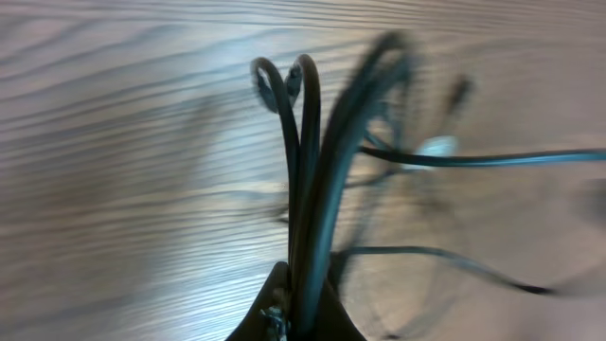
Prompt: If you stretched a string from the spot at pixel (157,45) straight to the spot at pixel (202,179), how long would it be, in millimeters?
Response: Roughly 100 mm.

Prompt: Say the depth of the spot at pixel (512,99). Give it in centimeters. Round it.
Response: Roughly 35 cm.

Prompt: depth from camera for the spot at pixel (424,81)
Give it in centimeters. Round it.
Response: Roughly 30 cm.

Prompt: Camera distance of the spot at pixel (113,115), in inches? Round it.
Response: Roughly 8 in.

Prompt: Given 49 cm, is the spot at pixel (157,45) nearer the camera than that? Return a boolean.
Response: True

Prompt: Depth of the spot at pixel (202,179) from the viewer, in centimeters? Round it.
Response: Roughly 24 cm.

